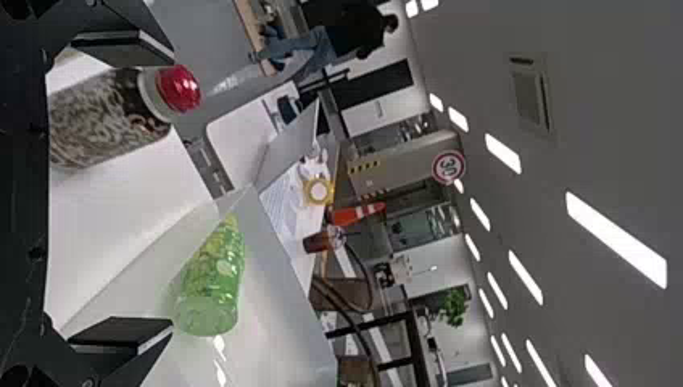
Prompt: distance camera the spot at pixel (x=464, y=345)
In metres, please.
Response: 8.26

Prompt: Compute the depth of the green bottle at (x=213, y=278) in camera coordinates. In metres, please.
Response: 0.37

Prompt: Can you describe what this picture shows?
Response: A sideways view of a bright indoor workspace shows a green bottle and a red-capped container on a white surface near the gripper, with a traffic cone, a round sign and a person in the background.

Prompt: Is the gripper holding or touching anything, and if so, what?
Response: Nothing clearly held

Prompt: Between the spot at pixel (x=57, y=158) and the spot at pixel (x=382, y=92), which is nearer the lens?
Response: spot at pixel (x=57, y=158)

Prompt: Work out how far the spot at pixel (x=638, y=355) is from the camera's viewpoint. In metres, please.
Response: 3.18

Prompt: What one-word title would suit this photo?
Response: Workspace

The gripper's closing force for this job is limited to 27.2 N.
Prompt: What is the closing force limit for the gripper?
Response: The gripper's closing force is limited to 27.2 N.

